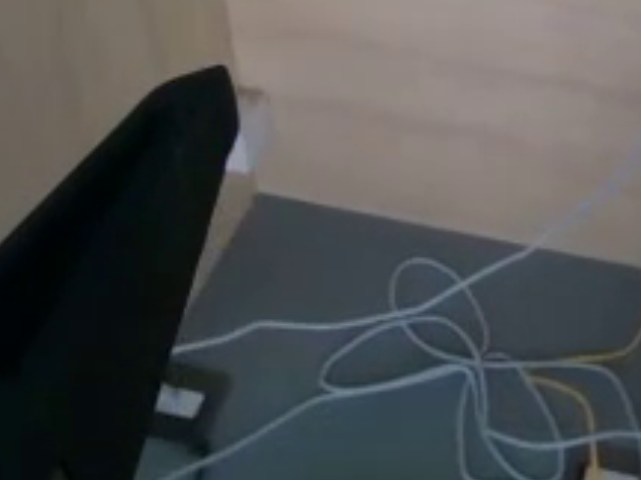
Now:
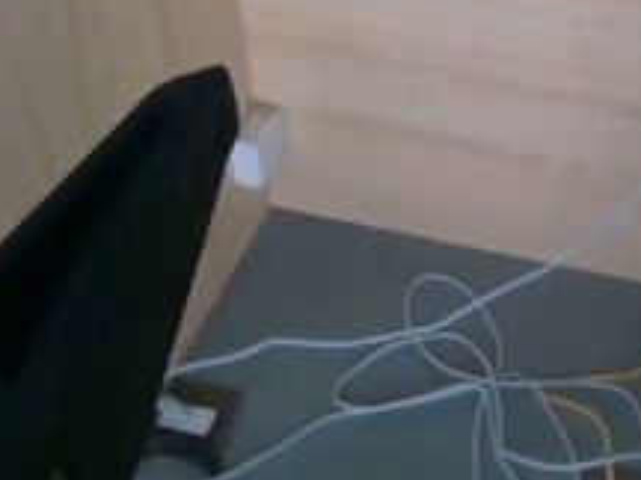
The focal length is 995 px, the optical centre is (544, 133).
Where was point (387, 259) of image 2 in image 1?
[373, 243]
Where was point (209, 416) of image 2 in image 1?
[196, 399]
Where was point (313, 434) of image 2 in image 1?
[299, 415]
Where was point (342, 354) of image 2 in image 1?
[329, 336]
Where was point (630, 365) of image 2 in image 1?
[613, 346]
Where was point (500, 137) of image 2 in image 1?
[483, 121]
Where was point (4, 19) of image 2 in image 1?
out of view
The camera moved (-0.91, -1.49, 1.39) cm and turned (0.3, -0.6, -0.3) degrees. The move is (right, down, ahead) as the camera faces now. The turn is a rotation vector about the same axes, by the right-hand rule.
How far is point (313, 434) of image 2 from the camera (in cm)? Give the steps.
In image 1: (299, 415)
Lens distortion: small
With the camera's turn undone = (299, 415) rotated by (-0.3, 0.6, 0.3) degrees = (308, 419)
Shift in y = 419 − 434 = -15 px
Pixels from centre = 419 − 133 = 286 px
Depth = (focal length × move down − pixels from centre × move ahead) ÷ shift = (995 × (-1.49) − 286 × 1.39) ÷ (-15) = (-1482.55 − 397.54) ÷ (-15) = -1880.09 ÷ (-15) = 125.3 cm
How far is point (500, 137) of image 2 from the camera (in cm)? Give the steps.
In image 1: (483, 121)
Lens distortion: small
With the camera's turn undone = (483, 121) rotated by (-0.3, 0.6, 0.3) degrees = (494, 126)
Shift in y = 126 − 137 = -11 px
Pixels from centre = 126 − 133 = -7 px
Depth = (focal length × move down − pixels from centre × move ahead) ÷ shift = (995 × (-1.49) − (-7) × 1.39) ÷ (-11) = (-1482.55 − (-9.73)) ÷ (-11) = -1472.82 ÷ (-11) = 133.9 cm
